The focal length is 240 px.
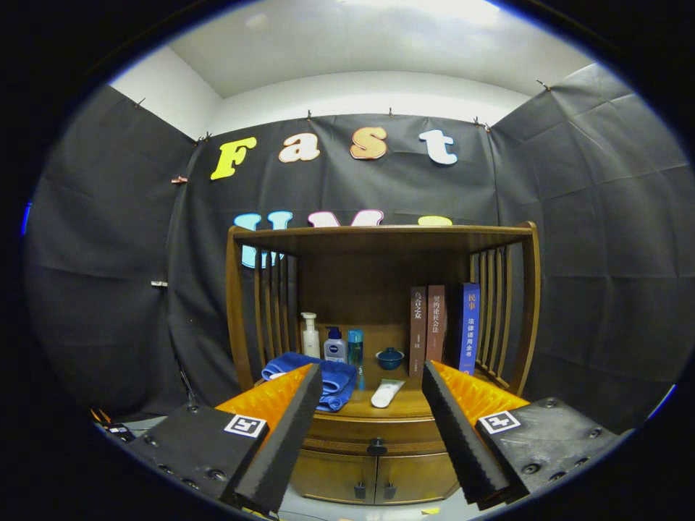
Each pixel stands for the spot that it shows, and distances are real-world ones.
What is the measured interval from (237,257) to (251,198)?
2.860ft

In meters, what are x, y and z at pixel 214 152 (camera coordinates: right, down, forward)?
(-0.886, -0.811, 1.216)

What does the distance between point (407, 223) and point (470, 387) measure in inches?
41.04

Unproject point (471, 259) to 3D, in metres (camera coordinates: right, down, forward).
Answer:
(0.362, -0.007, 0.628)

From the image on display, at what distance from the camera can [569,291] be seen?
23.42 inches

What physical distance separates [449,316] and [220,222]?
1.18 metres

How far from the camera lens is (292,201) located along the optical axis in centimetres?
113.3

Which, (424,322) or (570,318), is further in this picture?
(570,318)

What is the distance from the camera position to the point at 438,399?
0.296 feet

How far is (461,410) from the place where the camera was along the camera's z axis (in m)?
0.07

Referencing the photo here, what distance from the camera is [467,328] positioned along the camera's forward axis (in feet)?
1.51

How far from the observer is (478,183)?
3.567 ft

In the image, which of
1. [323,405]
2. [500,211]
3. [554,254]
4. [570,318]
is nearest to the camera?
[323,405]

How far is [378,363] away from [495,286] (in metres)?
0.39

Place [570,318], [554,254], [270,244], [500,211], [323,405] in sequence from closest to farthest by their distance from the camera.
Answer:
[323,405] → [270,244] → [570,318] → [554,254] → [500,211]

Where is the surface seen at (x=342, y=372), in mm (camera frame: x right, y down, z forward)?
(-16, 262, 436)

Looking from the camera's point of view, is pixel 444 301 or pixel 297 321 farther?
pixel 297 321

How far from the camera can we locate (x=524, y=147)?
35.63 inches

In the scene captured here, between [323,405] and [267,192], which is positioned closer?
[323,405]

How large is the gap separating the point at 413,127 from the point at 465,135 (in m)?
0.33

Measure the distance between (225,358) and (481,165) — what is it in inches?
74.20

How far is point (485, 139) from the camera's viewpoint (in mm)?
1131

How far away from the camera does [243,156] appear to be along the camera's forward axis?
1207mm
